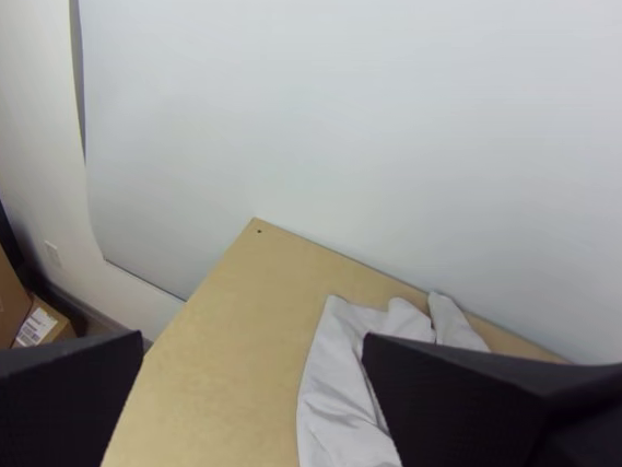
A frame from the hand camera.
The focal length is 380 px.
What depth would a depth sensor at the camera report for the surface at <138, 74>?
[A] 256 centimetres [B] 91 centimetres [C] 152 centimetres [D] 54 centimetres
D
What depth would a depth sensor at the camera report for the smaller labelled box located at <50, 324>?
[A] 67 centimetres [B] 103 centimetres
B
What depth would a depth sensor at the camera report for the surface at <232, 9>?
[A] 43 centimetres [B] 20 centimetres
A
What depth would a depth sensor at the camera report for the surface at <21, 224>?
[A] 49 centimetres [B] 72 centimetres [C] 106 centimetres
C
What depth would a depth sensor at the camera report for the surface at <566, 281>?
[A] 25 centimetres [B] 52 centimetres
B
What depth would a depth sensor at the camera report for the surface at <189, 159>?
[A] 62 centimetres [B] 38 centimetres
A
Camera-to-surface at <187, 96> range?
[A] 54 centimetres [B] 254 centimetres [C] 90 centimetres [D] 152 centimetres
A
